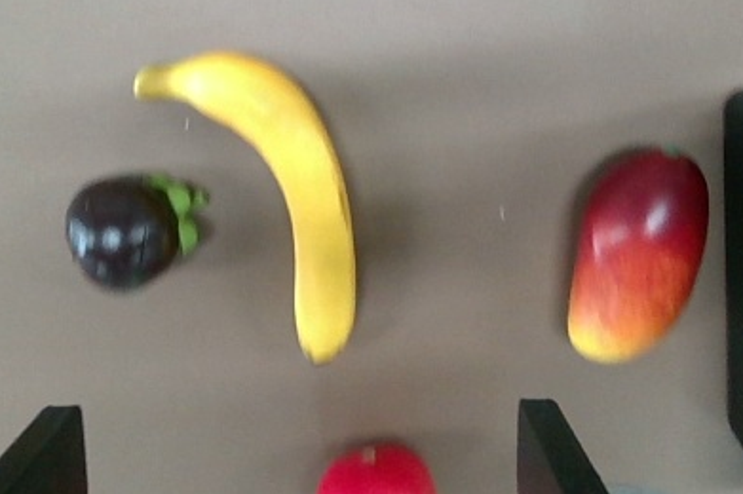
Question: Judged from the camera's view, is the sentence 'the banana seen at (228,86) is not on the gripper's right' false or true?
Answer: True

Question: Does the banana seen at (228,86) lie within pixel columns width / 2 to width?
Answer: No

